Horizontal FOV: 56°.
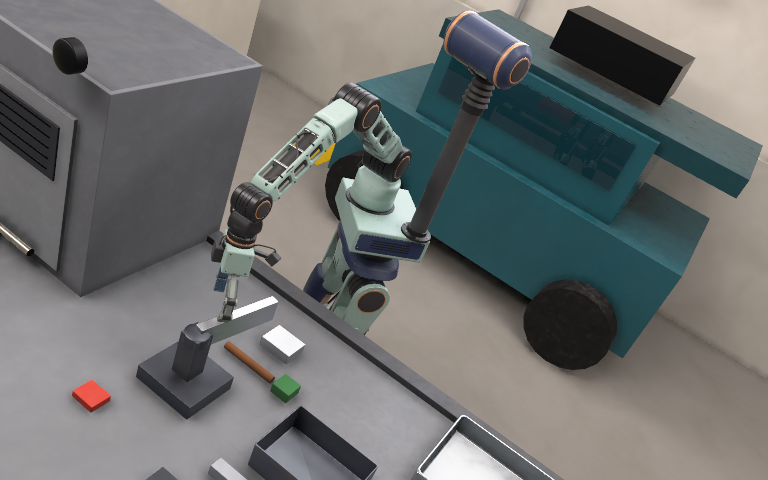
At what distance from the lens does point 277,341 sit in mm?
1793

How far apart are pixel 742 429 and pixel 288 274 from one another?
2489mm

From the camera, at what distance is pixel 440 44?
4599 mm

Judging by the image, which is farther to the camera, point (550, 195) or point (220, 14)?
point (220, 14)

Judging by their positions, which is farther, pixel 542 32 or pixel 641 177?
pixel 542 32

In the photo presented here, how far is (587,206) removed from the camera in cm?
346.5

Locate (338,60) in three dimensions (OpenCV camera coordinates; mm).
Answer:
(-320, -1263, 5029)

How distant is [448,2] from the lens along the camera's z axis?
4481 mm

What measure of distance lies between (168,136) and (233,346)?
20.64 inches

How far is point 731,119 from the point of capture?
3.912m

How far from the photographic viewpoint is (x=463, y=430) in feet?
5.832

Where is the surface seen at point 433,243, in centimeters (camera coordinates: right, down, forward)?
(29.0, 2.0, 418.6)

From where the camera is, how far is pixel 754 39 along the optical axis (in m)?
3.736

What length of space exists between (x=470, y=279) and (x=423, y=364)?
0.857 meters

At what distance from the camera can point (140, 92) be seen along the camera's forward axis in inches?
59.38

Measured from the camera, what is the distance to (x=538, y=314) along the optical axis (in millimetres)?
3564

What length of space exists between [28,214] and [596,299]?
8.380 ft

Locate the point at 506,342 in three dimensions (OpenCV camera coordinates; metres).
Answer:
(0.624, 0.522, 3.642)

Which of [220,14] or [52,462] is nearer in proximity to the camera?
[52,462]

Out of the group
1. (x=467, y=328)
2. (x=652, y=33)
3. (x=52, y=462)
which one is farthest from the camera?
(x=652, y=33)

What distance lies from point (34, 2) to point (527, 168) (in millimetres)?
2442

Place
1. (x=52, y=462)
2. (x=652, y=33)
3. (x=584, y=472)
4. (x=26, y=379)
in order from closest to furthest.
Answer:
(x=52, y=462), (x=26, y=379), (x=584, y=472), (x=652, y=33)

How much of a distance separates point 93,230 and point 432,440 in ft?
3.081
